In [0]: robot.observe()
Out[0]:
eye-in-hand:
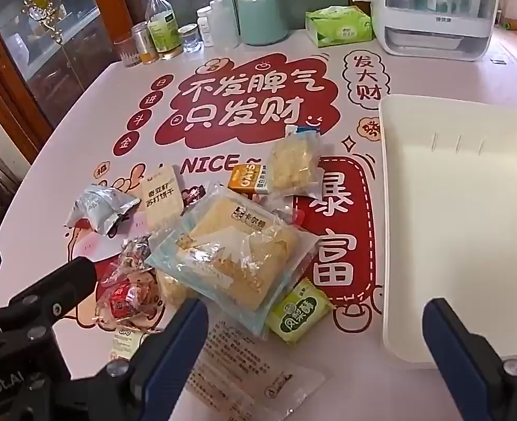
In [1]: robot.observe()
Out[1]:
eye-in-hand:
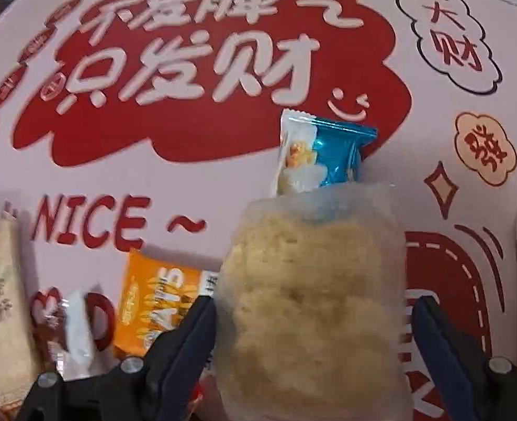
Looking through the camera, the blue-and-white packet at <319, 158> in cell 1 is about 0.14 m away.
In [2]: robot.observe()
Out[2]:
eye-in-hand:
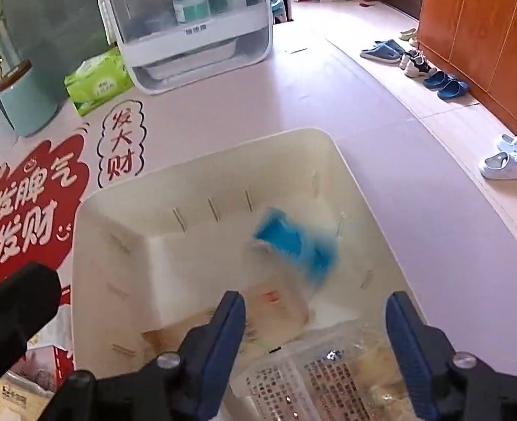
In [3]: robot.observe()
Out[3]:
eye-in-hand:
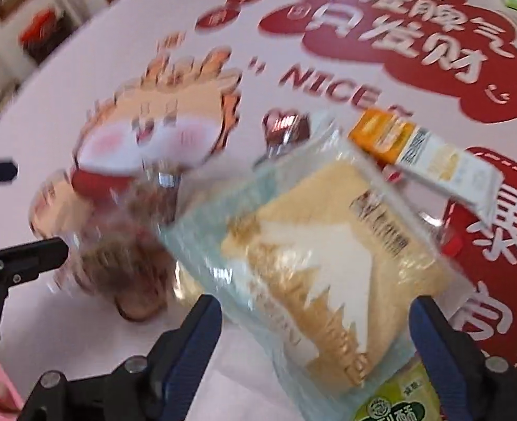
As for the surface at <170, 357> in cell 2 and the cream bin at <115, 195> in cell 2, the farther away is the cream bin at <115, 195> in cell 2.
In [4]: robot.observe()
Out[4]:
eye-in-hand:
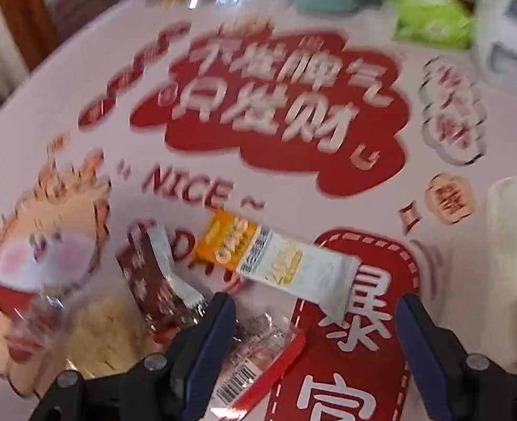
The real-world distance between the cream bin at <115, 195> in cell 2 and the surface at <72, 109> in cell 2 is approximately 0.41 m.
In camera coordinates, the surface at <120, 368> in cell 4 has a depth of 0.19 m.
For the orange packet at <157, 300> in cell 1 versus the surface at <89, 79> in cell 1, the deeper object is the surface at <89, 79> in cell 1.
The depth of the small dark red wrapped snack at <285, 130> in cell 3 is 0.25 m.
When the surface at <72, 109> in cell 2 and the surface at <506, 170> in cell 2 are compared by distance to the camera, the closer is the surface at <72, 109> in cell 2.
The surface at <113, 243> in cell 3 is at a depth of 0.19 m.
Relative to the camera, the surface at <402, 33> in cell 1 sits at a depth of 0.20 m.
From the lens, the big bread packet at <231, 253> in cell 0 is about 0.31 m away.
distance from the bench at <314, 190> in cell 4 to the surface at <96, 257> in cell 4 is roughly 0.20 m
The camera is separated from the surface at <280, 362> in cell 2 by 0.20 m.
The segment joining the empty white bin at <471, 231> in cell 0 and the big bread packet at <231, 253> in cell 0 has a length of 0.27 m.
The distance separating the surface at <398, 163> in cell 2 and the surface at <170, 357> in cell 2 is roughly 0.33 m.
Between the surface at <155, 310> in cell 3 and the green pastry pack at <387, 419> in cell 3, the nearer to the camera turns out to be the green pastry pack at <387, 419> in cell 3.
